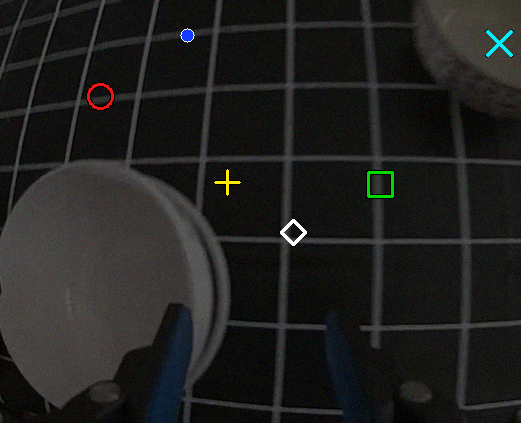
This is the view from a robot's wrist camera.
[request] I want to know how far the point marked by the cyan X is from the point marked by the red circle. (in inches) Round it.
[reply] Around 10in, point to point.
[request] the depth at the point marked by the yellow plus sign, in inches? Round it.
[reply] The point marked by the yellow plus sign sits about 9in away.
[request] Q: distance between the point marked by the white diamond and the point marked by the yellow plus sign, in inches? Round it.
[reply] Approximately 2in.
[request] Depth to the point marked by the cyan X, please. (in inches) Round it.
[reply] 7in from the camera.
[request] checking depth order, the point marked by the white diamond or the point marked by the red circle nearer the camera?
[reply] The point marked by the white diamond, by the look of it.
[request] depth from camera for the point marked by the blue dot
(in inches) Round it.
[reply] Roughly 10in.
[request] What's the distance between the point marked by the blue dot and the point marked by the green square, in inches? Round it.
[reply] Best guess: 6in.
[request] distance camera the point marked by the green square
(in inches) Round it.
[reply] Estimated at 8in.
